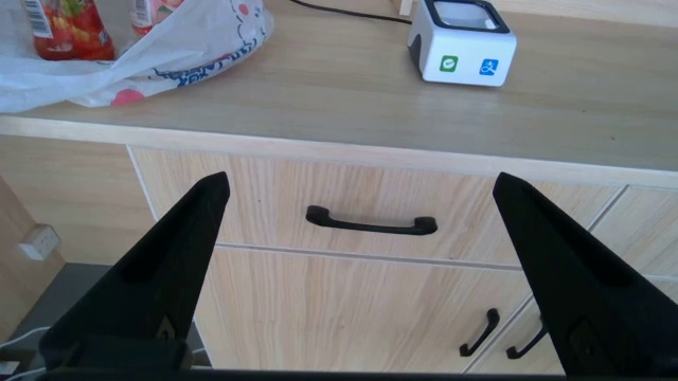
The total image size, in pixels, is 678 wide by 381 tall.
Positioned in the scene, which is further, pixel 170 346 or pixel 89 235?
pixel 89 235

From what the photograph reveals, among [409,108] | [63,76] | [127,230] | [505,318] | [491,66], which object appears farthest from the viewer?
[127,230]

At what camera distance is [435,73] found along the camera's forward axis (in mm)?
383

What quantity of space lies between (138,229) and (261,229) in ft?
2.902

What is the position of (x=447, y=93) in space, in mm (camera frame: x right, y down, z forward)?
(112, -117, 379)

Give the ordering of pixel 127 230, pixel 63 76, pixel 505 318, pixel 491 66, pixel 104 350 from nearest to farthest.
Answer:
pixel 104 350
pixel 63 76
pixel 491 66
pixel 505 318
pixel 127 230

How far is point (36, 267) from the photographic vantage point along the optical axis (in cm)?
107.9

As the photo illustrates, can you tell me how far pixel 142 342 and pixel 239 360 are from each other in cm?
60.4

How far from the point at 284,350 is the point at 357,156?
0.403m

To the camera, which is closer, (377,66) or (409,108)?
(409,108)

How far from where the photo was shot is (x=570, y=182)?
0.318 m

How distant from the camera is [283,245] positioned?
0.385 m

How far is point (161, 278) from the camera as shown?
0.260 ft

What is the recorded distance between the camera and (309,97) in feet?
1.131

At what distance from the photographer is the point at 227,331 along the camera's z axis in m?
0.529

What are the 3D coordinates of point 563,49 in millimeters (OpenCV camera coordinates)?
(330, -231, 528)

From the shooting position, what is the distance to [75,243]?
3.688 ft

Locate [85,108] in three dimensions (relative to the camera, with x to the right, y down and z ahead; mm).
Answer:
(-220, -79, 292)

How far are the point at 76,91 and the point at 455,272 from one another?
1.336 feet

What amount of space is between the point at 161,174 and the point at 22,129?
0.108m

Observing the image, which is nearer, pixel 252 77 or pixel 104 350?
pixel 104 350

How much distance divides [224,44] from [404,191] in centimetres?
22.8

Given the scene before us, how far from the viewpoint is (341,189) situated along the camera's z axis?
1.081 feet
